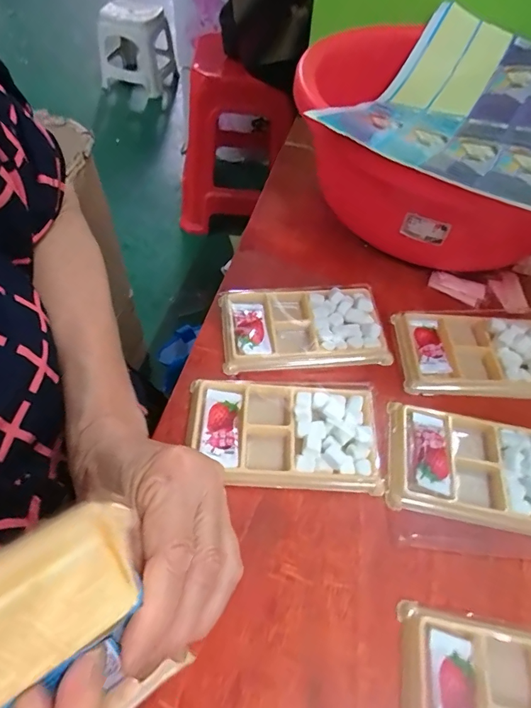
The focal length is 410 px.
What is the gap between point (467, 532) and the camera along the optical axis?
0.270 m

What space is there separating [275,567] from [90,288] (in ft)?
0.725

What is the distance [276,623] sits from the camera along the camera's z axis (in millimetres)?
237

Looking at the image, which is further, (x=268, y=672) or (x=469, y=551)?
(x=469, y=551)

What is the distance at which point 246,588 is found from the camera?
24.6 centimetres

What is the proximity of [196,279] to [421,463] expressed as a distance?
3.999ft

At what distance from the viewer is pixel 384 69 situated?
0.466 metres

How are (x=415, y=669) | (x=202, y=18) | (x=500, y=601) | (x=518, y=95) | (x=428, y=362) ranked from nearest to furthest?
(x=415, y=669)
(x=500, y=601)
(x=428, y=362)
(x=518, y=95)
(x=202, y=18)

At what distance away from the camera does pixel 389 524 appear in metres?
0.269

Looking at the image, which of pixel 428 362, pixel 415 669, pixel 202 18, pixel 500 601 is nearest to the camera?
pixel 415 669

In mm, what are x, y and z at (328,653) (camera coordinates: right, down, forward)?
(35, 166, 230)

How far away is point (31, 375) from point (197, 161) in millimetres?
1222

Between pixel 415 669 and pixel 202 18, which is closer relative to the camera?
pixel 415 669

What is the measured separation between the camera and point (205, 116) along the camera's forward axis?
1196 mm

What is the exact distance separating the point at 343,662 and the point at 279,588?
0.049m

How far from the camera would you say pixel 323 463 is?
281 millimetres

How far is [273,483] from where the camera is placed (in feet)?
0.911

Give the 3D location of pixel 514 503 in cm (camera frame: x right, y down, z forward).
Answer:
(16.5, 9.9, 27.4)

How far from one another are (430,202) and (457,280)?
117 mm

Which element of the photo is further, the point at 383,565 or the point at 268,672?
the point at 383,565

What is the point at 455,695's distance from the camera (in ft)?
0.705

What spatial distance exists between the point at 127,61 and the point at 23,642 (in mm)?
2265

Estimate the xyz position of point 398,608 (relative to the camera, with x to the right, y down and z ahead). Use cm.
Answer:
(7.8, 14.9, 24.3)
